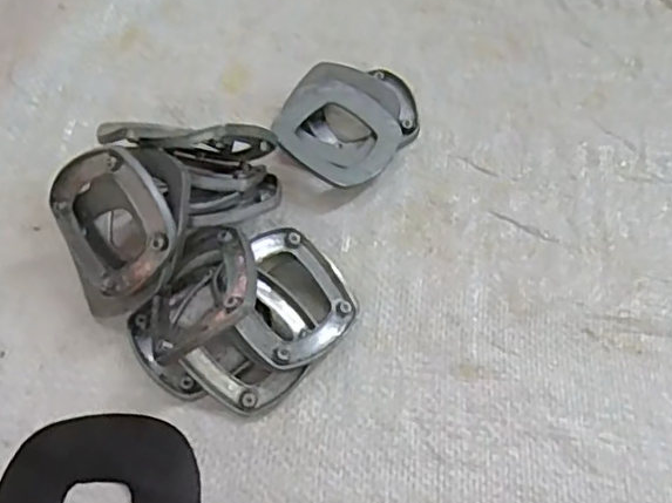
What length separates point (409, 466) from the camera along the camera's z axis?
30.0 cm

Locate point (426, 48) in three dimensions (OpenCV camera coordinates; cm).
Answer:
(5.5, -12.4, 42.6)

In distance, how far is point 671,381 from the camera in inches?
12.68

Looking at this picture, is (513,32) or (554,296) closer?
(554,296)

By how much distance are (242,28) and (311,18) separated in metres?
0.044

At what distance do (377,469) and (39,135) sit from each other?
0.822 ft

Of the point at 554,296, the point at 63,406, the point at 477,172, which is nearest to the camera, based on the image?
the point at 63,406

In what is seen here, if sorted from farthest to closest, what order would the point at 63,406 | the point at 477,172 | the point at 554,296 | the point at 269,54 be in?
the point at 269,54
the point at 477,172
the point at 554,296
the point at 63,406

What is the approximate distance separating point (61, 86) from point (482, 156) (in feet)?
0.785

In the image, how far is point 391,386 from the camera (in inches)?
12.55

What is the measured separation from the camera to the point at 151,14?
1.402 feet

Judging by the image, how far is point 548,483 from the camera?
0.298 metres

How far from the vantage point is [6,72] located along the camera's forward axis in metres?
0.394

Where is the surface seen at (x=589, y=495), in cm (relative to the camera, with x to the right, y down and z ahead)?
(10.9, 10.5, 29.6)

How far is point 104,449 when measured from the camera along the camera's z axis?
0.296 meters

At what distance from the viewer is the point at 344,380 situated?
1.049 ft

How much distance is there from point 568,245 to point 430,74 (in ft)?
0.438

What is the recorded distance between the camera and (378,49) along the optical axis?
0.423 metres

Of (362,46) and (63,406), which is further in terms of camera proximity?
(362,46)

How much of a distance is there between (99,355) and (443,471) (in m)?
0.165

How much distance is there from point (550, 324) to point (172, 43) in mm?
272

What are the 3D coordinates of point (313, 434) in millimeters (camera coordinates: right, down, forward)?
(-10, 81, 306)

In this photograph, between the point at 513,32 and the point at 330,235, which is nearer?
the point at 330,235
